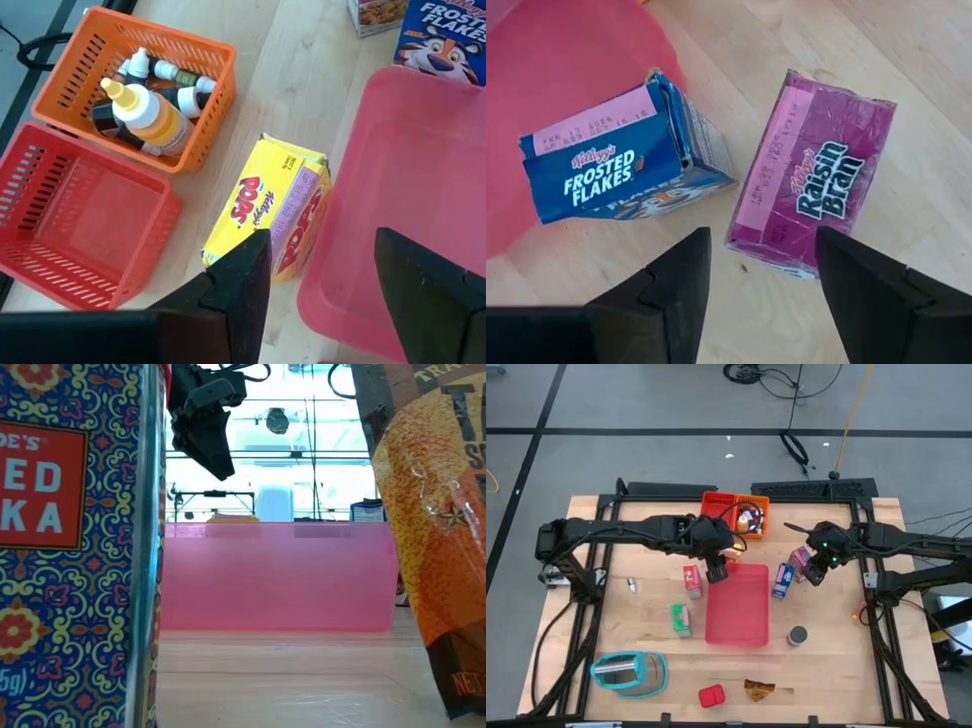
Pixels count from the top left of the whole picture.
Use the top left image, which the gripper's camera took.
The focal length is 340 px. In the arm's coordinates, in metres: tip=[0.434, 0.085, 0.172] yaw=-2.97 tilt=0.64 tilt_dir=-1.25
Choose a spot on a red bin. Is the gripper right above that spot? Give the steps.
Red bin: pixel (64, 213)
Where the gripper would land: (328, 263)
Gap right in the picture ≈ -0.247 m
Gap up in the picture ≈ 0.049 m
Picture right, in the arm's axes = (cos(yaw), sin(yaw)) = (cos(-2.97), sin(-2.97)) = (-0.985, -0.171)
Picture up, in the arm's axes = (-sin(yaw), cos(yaw)) = (0.171, -0.985)
Move = gap right · picture right + gap up · picture up = -0.247 · (-0.985, -0.171) + 0.049 · (0.171, -0.985) = (0.252, -0.006) m
Goal = tip + move = (0.434, 0.085) + (0.252, -0.006) = (0.686, 0.079) m
Distance to move = √(0.252² + (-0.006)²) = 0.252 m
Lined up (within 0.02 m)? 0.252 ≥ 0.02, so no
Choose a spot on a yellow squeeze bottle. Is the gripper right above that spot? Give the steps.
Yellow squeeze bottle: pixel (139, 108)
Where the gripper would land: (328, 263)
Gap right in the picture ≈ -0.119 m
Gap up in the picture ≈ 0.097 m
Picture right, in the arm's axes = (cos(yaw), sin(yaw)) = (cos(-2.97), sin(-2.97)) = (-0.985, -0.171)
Picture up, in the arm's axes = (-sin(yaw), cos(yaw)) = (0.171, -0.985)
Move = gap right · picture right + gap up · picture up = -0.119 · (-0.985, -0.171) + 0.097 · (0.171, -0.985) = (0.134, -0.075) m
Goal = tip + move = (0.434, 0.085) + (0.134, -0.075) = (0.568, 0.010) m
Distance to move = √(0.134² + (-0.075)²) = 0.154 m
Lined up (within 0.02 m)? 0.154 ≥ 0.02, so no
